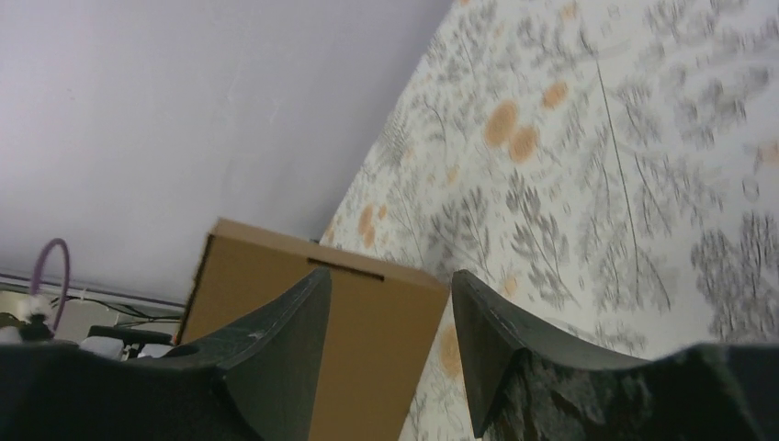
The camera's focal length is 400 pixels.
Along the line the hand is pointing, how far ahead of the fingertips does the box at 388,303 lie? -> 6.3 cm ahead.
